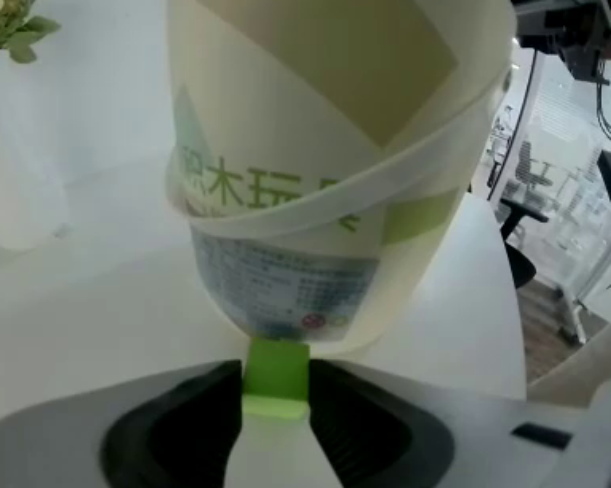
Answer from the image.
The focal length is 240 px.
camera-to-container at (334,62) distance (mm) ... 57
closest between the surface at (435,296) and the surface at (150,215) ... surface at (435,296)
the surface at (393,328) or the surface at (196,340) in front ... surface at (196,340)
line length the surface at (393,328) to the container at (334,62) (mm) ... 175
